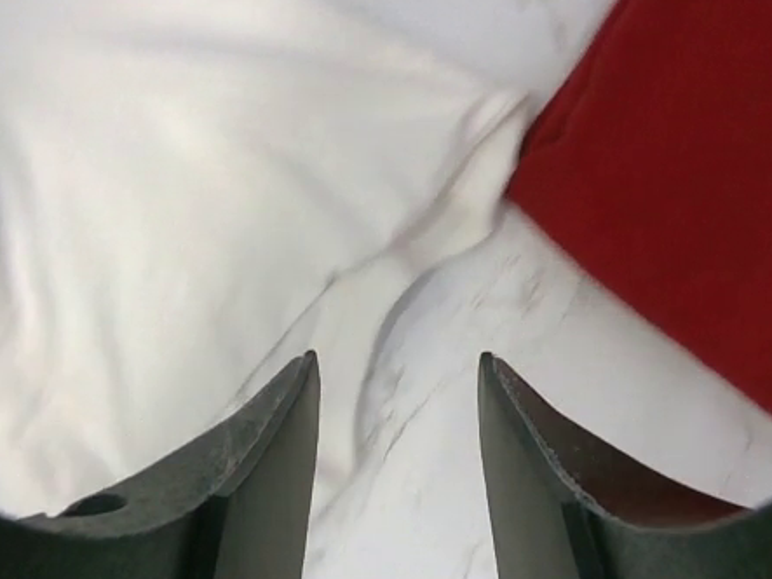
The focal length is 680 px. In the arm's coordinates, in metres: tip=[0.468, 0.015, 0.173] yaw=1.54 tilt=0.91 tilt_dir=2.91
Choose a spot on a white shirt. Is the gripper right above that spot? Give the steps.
White shirt: at (115, 178)
Going straight down, the gripper lands at: (312, 337)
Offset right in the image ~ -0.082 m
Offset up in the image ~ 0.069 m
Image right, in the arm's axes = (cos(yaw), sin(yaw)) = (cos(1.54), sin(1.54)) = (0.031, 1.000)
Image up, in the arm's axes = (-sin(yaw), cos(yaw)) = (-1.000, 0.031)
Move = offset right * image right + offset up * image up = -0.082 * (0.031, 1.000) + 0.069 * (-1.000, 0.031) = (-0.072, -0.080) m
New position = tip + move = (0.468, 0.015) + (-0.072, -0.080) = (0.396, -0.065) m
Distance to move = sqrt((-0.072)**2 + (-0.080)**2) = 0.108 m
Lined up (within 0.02 m)? 0.108 >= 0.02, so no
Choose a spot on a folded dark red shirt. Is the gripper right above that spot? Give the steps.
Folded dark red shirt: at (741, 161)
Going straight down, the gripper lands at: (312, 337)
Offset right in the image ~ 0.198 m
Offset up in the image ~ 0.080 m
Image right, in the arm's axes = (cos(yaw), sin(yaw)) = (cos(1.54), sin(1.54)) = (0.031, 1.000)
Image up, in the arm's axes = (-sin(yaw), cos(yaw)) = (-1.000, 0.031)
Move = offset right * image right + offset up * image up = 0.198 * (0.031, 1.000) + 0.080 * (-1.000, 0.031) = (-0.074, 0.200) m
New position = tip + move = (0.468, 0.015) + (-0.074, 0.200) = (0.394, 0.215) m
Distance to move = sqrt((-0.074)**2 + 0.200**2) = 0.213 m
Lined up (within 0.02 m)? 0.213 >= 0.02, so no
